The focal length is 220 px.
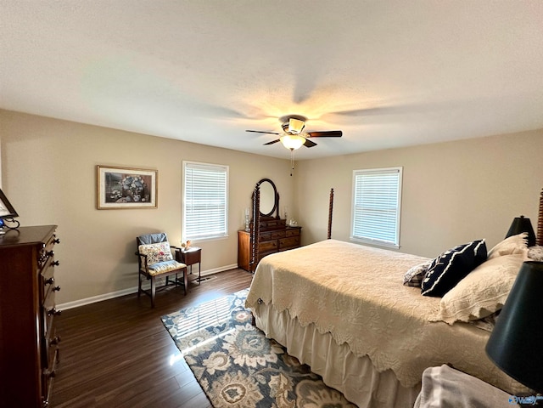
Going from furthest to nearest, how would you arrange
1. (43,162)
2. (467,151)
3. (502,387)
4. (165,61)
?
(467,151) → (43,162) → (165,61) → (502,387)

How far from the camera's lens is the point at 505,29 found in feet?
3.86

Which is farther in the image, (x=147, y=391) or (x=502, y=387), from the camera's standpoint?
(x=147, y=391)

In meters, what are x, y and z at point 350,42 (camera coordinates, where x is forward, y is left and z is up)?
(1.32, -0.48, 0.97)

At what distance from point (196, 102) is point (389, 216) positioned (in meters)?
3.82

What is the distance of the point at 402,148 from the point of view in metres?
3.96

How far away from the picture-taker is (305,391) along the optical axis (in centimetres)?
179

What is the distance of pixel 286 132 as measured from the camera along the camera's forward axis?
2.60m

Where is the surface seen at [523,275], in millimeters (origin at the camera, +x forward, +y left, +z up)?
(734, -841, -240)

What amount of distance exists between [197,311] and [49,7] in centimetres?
305

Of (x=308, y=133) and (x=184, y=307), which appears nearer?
(x=308, y=133)

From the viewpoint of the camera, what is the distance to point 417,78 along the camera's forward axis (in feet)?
5.52

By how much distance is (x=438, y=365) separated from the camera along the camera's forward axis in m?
1.30

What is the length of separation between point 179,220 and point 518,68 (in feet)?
14.1

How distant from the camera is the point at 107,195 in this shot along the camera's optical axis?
317 centimetres

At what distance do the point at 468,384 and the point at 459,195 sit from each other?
3254mm

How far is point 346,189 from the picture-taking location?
4770 mm

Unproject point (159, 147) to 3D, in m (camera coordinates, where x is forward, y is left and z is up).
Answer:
(3.61, 1.83, 0.93)

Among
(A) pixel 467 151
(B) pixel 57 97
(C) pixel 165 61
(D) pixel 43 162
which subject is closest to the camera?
(C) pixel 165 61

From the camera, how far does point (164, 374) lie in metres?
1.94

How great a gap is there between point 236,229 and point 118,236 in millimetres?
2087

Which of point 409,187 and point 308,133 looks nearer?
point 308,133

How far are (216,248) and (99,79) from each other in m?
3.25
